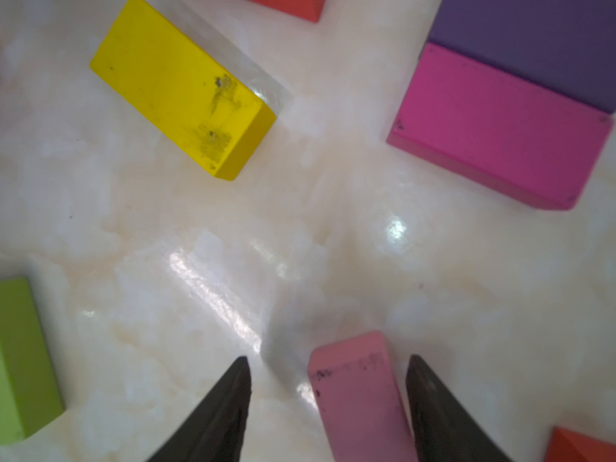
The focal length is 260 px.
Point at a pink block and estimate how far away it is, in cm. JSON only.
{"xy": [486, 124], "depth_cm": 8.1}
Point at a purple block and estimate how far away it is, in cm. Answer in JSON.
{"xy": [575, 46], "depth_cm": 7.8}
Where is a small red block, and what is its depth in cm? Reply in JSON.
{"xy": [575, 450], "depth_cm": 8.8}
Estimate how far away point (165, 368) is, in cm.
11.1
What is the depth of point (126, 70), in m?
0.09
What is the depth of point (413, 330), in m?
0.10
